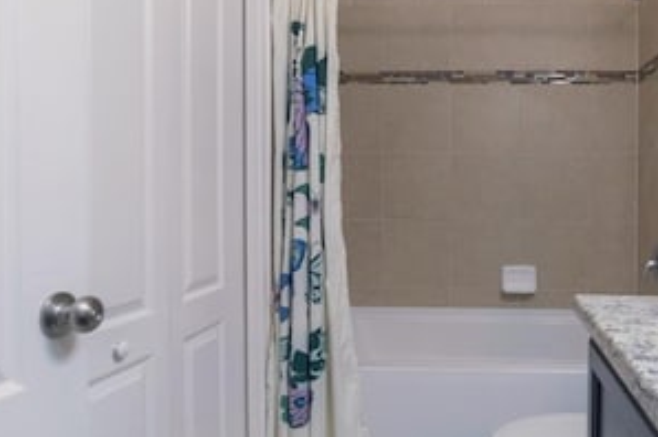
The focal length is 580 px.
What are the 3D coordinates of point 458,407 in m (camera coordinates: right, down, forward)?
(0.47, 0.67, 2.01)

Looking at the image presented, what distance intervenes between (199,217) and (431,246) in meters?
1.33

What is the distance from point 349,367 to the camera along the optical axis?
201 cm

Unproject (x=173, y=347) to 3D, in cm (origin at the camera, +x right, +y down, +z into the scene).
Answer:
(-36, 32, 158)

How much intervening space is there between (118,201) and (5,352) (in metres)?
0.51

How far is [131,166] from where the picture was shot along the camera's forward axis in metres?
1.40

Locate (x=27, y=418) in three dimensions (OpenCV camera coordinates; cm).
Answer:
(-40, 27, 93)

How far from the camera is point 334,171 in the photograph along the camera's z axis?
6.45 ft

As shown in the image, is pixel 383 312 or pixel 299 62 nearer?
pixel 299 62

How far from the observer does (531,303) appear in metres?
2.60

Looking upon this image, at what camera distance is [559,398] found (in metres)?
1.95

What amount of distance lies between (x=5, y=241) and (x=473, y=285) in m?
2.12

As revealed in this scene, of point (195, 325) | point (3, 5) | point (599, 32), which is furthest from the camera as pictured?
point (599, 32)

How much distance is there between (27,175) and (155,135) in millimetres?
582

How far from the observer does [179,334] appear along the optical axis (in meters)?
1.60

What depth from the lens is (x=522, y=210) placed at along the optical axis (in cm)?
262

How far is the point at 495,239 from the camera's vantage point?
2.65 m

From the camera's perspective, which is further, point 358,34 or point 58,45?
point 358,34

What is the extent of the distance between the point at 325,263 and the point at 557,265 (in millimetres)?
1224

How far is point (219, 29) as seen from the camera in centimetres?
179

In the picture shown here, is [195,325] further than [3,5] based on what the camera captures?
Yes

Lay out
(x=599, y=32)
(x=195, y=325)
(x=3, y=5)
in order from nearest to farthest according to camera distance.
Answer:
1. (x=3, y=5)
2. (x=195, y=325)
3. (x=599, y=32)

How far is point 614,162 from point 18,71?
2.35 m
